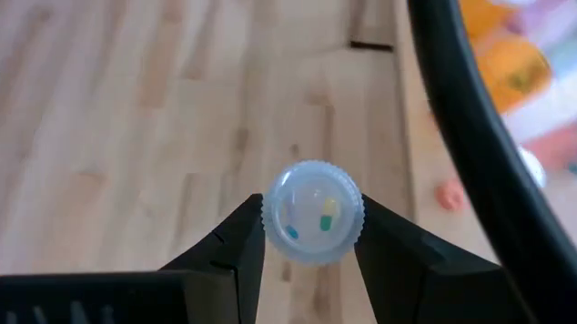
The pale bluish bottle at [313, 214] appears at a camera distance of 0.088 m.
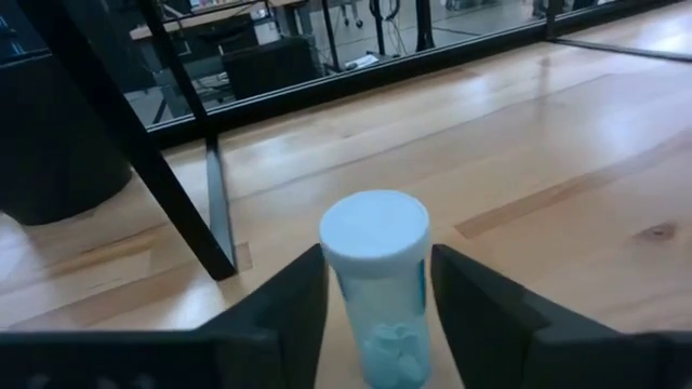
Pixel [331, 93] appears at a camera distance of 0.355 m.
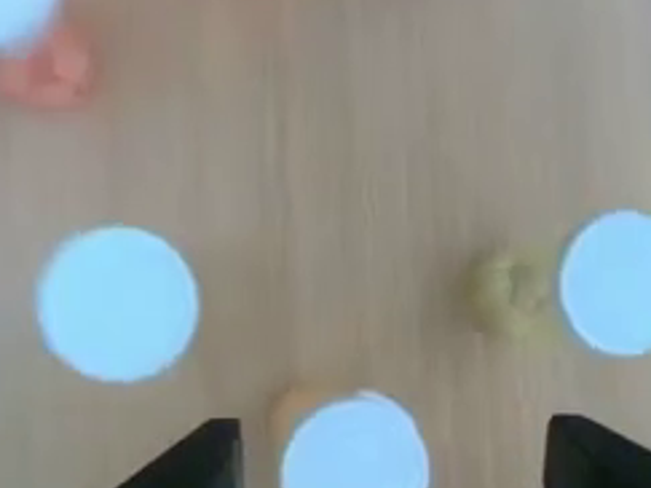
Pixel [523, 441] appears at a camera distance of 0.218 m.
